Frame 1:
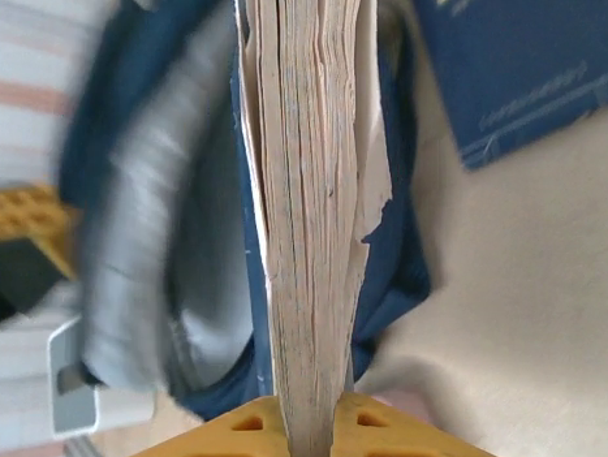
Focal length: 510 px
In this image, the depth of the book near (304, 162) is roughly 0.074 m.
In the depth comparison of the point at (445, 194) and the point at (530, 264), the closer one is the point at (530, 264).
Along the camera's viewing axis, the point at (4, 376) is 0.705 m out.
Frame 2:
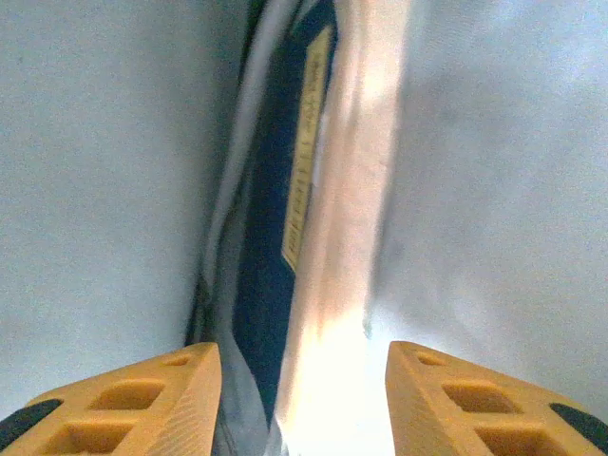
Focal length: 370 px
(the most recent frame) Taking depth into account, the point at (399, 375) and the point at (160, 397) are 0.050 m apart.
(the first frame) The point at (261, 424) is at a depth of 0.079 m.
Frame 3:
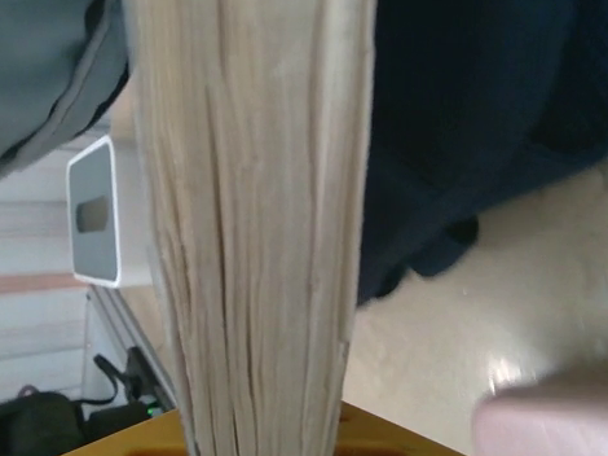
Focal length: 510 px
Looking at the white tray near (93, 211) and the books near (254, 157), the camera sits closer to the books.
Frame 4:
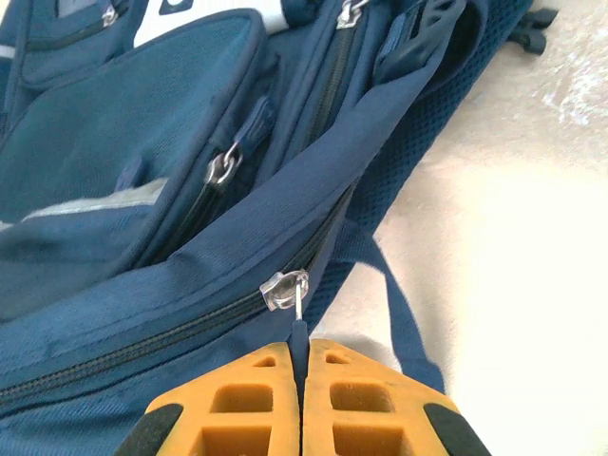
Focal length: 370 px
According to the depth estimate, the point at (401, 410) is 0.062 m from the camera.
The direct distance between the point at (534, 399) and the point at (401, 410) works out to 0.192 m.
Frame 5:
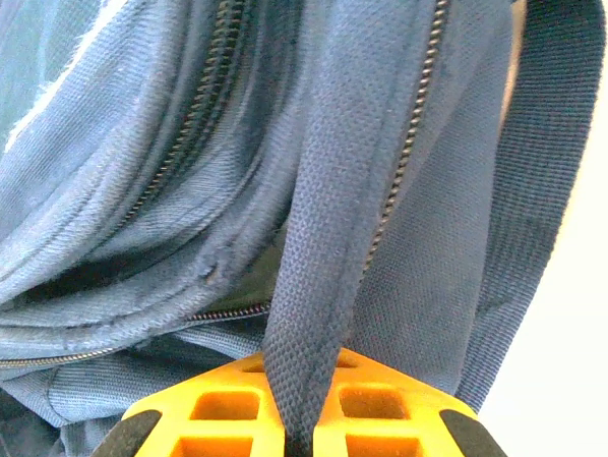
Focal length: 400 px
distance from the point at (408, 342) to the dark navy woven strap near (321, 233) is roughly 0.058 m
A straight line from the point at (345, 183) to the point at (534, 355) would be 0.100 m long.
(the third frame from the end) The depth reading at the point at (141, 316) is 0.544 m.
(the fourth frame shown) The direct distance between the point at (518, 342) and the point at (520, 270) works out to 0.040 m.
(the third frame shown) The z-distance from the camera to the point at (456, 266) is 0.209 m.
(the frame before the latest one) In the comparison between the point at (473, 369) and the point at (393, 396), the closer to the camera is the point at (393, 396).
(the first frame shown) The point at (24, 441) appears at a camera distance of 0.729 m.
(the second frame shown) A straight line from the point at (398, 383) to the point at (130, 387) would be 0.056 m long.
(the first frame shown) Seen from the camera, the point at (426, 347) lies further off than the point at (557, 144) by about 0.051 m.
